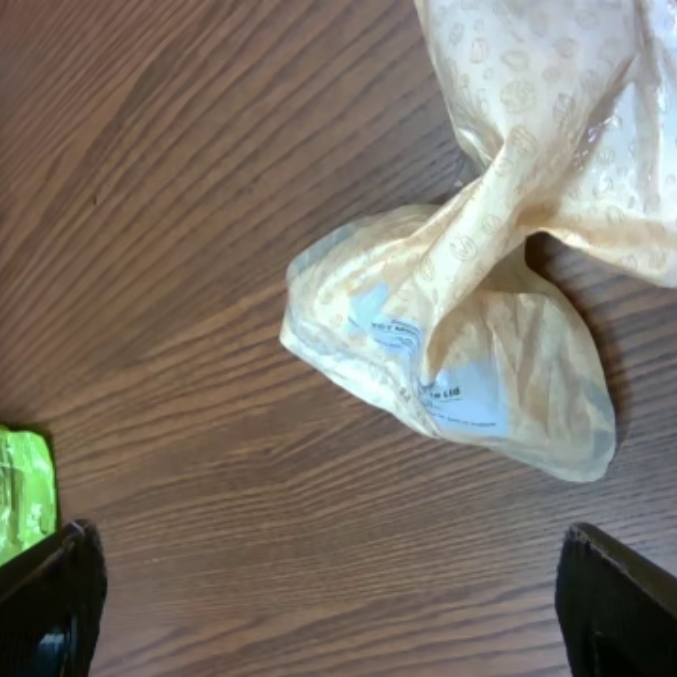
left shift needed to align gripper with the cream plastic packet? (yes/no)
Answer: No
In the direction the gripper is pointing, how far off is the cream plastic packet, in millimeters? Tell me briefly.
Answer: Approx. 98 mm.
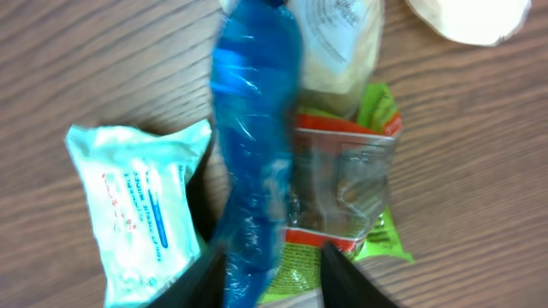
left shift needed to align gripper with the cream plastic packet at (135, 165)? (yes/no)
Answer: Yes
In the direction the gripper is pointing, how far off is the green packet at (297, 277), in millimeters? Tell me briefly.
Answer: Approx. 57 mm.
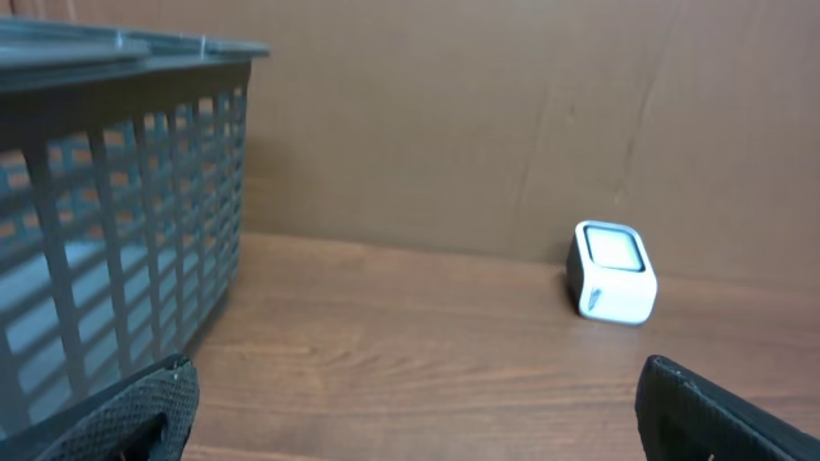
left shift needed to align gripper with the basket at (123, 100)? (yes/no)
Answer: Yes
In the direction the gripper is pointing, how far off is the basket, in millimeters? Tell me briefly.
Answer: Approx. 141 mm.
